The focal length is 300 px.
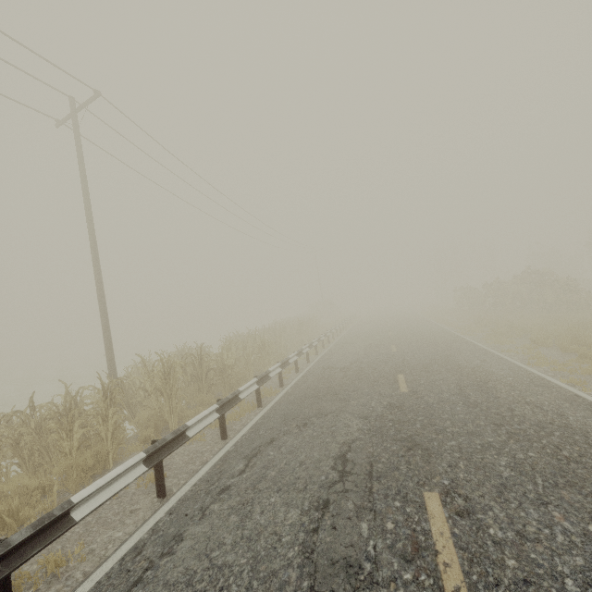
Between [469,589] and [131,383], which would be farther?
[131,383]

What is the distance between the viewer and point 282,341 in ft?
53.5

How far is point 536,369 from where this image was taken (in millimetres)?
8961

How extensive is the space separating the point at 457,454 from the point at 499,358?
737 cm

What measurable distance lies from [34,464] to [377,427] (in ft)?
23.0

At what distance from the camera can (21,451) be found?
6105 millimetres

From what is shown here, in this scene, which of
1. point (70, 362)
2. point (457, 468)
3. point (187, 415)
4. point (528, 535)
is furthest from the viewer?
point (70, 362)

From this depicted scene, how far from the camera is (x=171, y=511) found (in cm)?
415

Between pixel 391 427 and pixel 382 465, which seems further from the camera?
pixel 391 427

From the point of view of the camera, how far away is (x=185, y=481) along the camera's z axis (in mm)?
5129

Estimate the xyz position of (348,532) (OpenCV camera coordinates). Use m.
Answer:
(0.57, 2.59, 3.25)

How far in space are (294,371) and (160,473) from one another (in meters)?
8.54

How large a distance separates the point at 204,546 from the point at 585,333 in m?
14.8

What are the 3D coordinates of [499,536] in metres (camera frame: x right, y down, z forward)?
(2.03, 2.39, 2.95)

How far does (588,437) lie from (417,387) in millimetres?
3536

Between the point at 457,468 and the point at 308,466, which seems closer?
the point at 457,468

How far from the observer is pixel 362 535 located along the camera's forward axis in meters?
3.18

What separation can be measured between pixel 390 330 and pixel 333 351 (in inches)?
279

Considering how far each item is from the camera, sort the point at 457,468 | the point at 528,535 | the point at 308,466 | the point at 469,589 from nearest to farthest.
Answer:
the point at 469,589 → the point at 528,535 → the point at 457,468 → the point at 308,466

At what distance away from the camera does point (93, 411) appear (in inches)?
241

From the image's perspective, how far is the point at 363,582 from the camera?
2.65 meters

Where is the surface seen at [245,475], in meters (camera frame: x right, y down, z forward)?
(-0.81, 2.88, 4.75)
